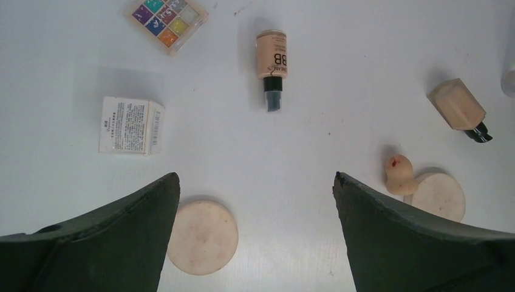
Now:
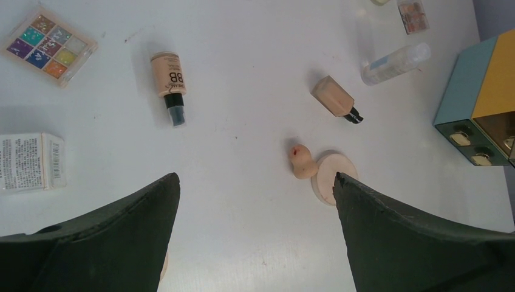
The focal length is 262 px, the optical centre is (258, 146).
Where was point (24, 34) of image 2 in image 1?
[148, 1]
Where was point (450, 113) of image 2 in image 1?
out of view
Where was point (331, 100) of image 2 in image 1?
[455, 109]
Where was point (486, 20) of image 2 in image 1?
out of view
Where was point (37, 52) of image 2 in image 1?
[155, 19]
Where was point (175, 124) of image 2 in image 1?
[269, 109]
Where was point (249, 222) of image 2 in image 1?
[324, 227]
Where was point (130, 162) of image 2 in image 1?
[219, 140]
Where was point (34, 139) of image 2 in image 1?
[142, 106]
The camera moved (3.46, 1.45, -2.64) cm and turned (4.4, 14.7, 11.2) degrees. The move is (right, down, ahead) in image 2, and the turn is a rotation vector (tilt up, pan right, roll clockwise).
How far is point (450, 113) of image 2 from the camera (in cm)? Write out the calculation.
In image 1: out of view, so can't triangulate
Depth ≈ 54.0 cm
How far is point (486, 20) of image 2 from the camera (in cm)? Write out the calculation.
In image 1: out of view, so can't triangulate
Depth ≈ 70.2 cm
